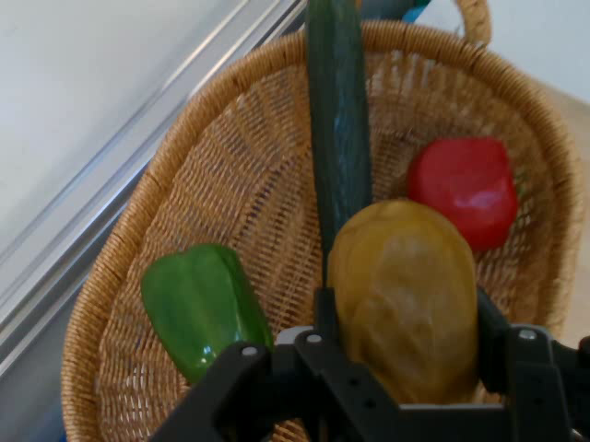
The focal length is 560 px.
From where this photo was taken, how far away is the spot at pixel <454, 163>? (Unit: cm) Tell me briefly. Somewhere near 33.7 centimeters.
What distance separates the cucumber at <339, 120> from the camera? (Unit: cm) Tell me briefly. The depth is 35.2 centimeters.
So how far away from us is the spot at pixel <400, 162> in this picture? (Unit: cm) Tell me briefly. The spot at pixel <400, 162> sits about 42.1 centimeters away.
Is the distance from the camera to the yellow pepper at <407, 299> greater than the distance to the basket at <120, 250>? Answer yes or no. No
